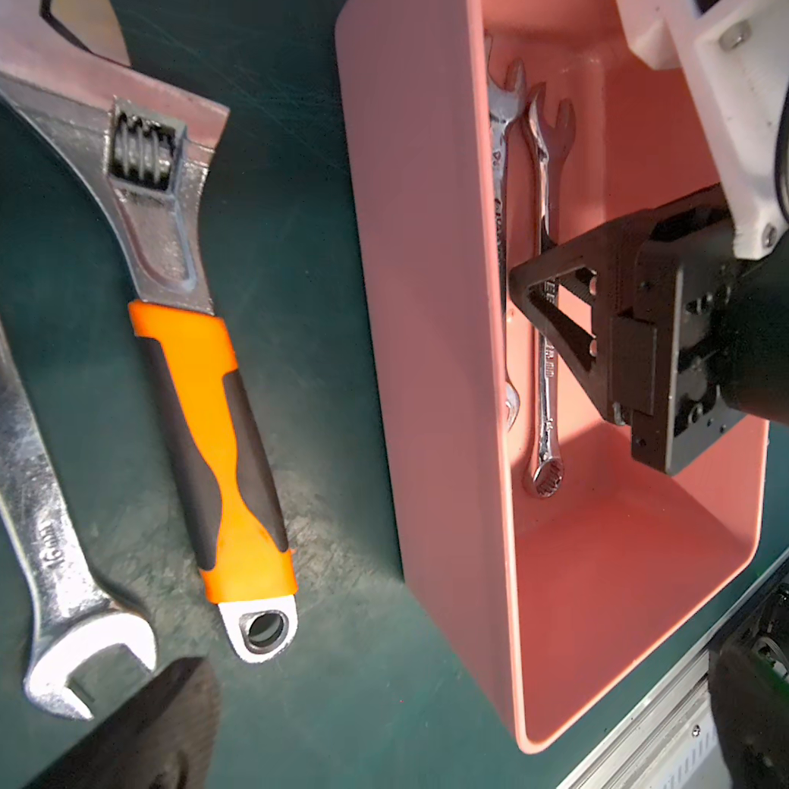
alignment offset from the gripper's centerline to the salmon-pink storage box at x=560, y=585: 4.1 centimetres to the right and 10.2 centimetres down.
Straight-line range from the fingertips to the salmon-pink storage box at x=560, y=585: 14.6 centimetres.
